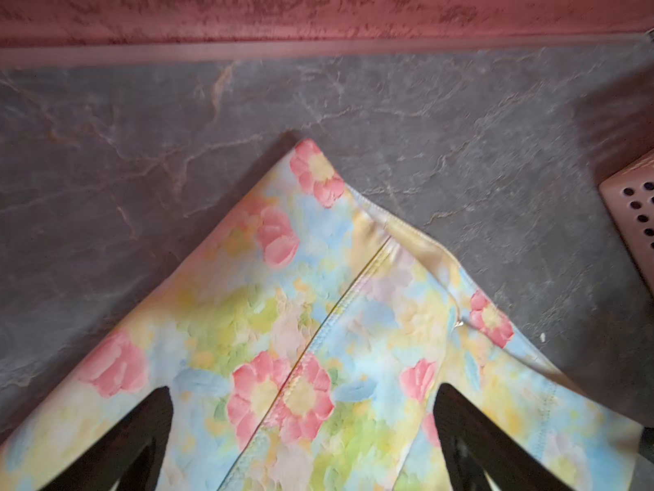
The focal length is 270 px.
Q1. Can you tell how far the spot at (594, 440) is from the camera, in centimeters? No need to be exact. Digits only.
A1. 25

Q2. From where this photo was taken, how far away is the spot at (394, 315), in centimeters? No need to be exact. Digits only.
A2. 20

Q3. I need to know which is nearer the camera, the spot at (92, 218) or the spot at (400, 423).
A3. spot at (92, 218)

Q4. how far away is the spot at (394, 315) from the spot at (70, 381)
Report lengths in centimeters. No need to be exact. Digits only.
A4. 19

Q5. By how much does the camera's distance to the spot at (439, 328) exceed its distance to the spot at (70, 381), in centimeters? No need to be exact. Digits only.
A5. 7

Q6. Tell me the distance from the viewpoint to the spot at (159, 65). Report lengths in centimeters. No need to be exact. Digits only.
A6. 19

